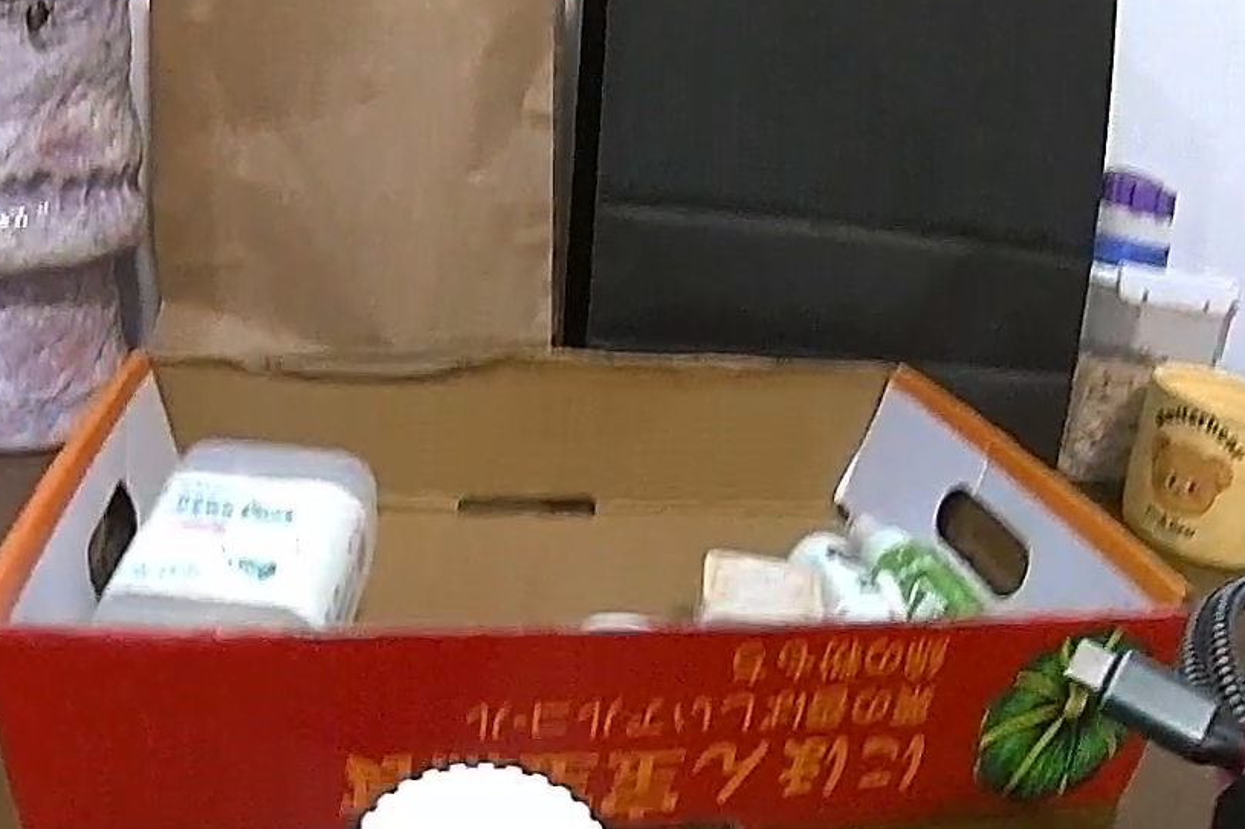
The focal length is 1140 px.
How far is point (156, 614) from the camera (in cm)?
29.5
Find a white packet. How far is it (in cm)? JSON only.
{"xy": [249, 541], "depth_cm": 31.4}
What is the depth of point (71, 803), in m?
0.28
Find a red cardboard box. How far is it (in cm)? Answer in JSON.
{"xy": [570, 739], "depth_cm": 28.3}
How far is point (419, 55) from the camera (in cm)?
51.9
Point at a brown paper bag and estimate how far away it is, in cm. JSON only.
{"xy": [356, 129], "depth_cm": 53.2}
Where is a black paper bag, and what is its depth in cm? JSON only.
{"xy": [853, 98], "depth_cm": 48.2}
